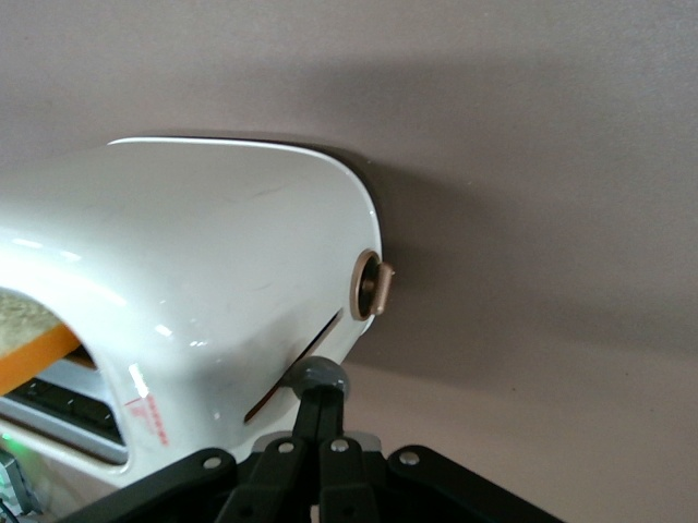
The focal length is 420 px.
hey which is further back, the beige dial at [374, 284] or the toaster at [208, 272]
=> The beige dial.
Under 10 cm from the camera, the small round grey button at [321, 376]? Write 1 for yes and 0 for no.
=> 0
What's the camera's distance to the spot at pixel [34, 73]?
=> 32.6 cm.
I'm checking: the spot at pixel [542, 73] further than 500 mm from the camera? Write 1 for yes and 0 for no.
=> 0
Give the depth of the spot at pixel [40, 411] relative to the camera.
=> 20.0 cm.
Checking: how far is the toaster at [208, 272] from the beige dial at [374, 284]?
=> 10.6 cm.
